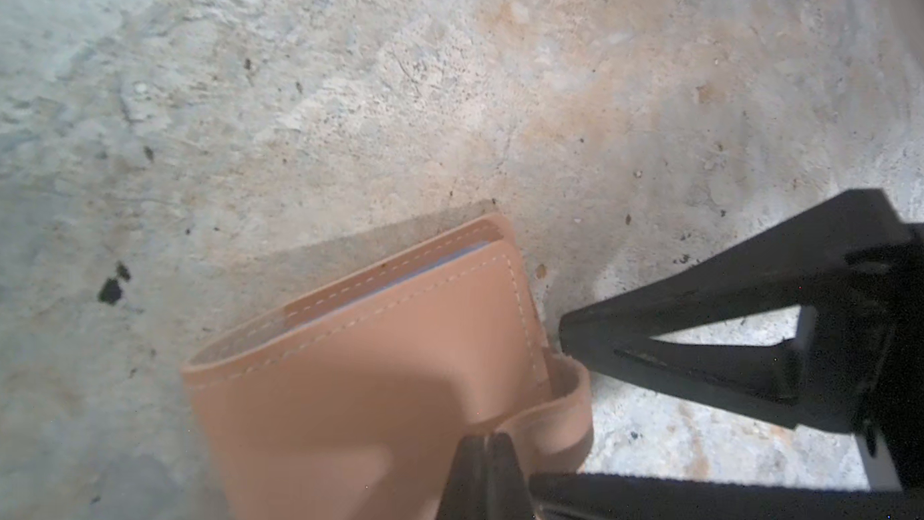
Prompt: what in-plane offset gets the end effector aligned with the tan-pink leather card holder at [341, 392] in the wrist cam view
A. right by 0.029 m, up by 0.011 m
B. left by 0.029 m, up by 0.011 m
Response: B

Prompt: From the tips of the fingers, how far forward along the approach axis is the tan-pink leather card holder?
Response: 0.006 m.

